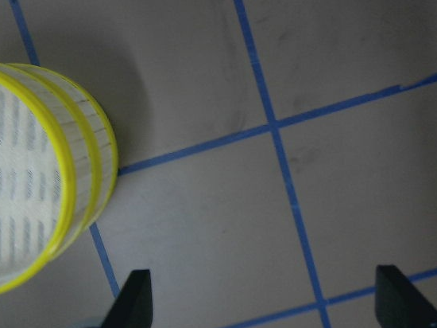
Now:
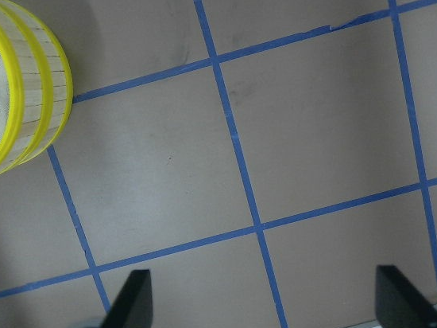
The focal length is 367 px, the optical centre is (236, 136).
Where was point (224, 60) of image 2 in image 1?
[284, 125]
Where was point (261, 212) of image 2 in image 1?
[323, 287]
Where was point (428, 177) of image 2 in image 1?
out of view
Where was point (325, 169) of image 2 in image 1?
[395, 239]
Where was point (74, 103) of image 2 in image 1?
[119, 175]
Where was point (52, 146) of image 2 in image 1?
[95, 224]
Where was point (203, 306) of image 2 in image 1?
out of view
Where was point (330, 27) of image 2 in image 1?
[400, 87]
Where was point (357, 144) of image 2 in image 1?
[431, 212]
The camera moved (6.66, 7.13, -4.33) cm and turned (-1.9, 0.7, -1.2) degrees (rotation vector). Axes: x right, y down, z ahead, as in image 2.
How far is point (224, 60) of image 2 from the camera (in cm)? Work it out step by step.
In image 1: (284, 125)
Lens distortion: small
Without the rotation = (284, 125) rotated by (1.9, -0.7, 1.2) degrees = (280, 114)
Shift in x = 280 - 224 = 56 px
Pixels from centre = 280 - 236 = 44 px
Depth = (focal length * move right - pixels from centre * move ahead) / shift = (367 * 6.66 - 44 * (-4.33)) / 56 = (2444.22 - (-190.52)) / 56 = 2634.74 / 56 = 47.0 cm
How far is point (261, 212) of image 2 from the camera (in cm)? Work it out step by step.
In image 1: (323, 287)
Lens distortion: small
Without the rotation = (323, 287) rotated by (1.9, -0.7, 1.2) degrees = (314, 274)
Shift in y = 274 - 212 = 62 px
Pixels from centre = 274 - 136 = 138 px
Depth = (focal length * move down - pixels from centre * move ahead) / shift = (367 * 7.13 - 138 * (-4.33)) / 62 = (2616.71 - (-597.54)) / 62 = 3214.25 / 62 = 51.8 cm
